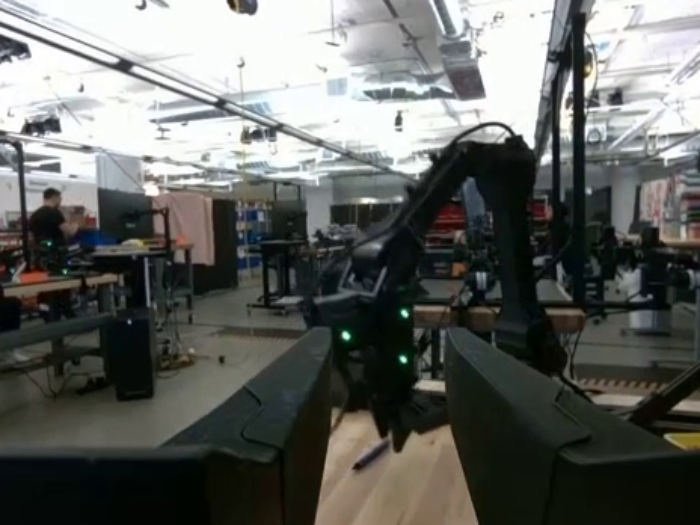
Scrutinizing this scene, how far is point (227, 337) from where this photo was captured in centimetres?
524.9

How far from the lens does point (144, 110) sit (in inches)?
220.80

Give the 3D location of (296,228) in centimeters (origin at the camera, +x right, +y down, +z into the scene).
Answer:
(-66.5, -42.2, 609.0)

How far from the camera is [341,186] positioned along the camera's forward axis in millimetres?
6020

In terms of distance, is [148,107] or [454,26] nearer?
[454,26]

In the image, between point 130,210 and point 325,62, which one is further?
point 325,62

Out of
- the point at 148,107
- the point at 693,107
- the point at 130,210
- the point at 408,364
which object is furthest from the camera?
the point at 148,107

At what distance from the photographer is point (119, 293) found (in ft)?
13.402

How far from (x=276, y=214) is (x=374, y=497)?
5626mm

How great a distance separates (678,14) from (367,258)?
5.010 metres

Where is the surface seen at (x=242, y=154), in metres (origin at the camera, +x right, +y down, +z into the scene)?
(-1.299, -1.300, 5.899)

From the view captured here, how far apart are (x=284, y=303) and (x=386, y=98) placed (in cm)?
271.7

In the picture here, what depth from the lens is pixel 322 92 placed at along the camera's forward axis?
5.661 m

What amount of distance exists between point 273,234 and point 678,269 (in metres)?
4.750

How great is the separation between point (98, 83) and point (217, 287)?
2607mm

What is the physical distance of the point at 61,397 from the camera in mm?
3493

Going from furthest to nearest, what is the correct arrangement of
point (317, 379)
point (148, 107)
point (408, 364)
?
point (148, 107), point (408, 364), point (317, 379)

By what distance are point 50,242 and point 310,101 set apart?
3.235 m

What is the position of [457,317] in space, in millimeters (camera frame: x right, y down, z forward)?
(395, 202, 1794)

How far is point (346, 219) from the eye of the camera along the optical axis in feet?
19.721

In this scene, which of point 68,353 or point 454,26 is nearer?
point 68,353

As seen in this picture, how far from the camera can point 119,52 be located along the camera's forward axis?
464.2 cm

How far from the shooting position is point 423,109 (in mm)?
5719
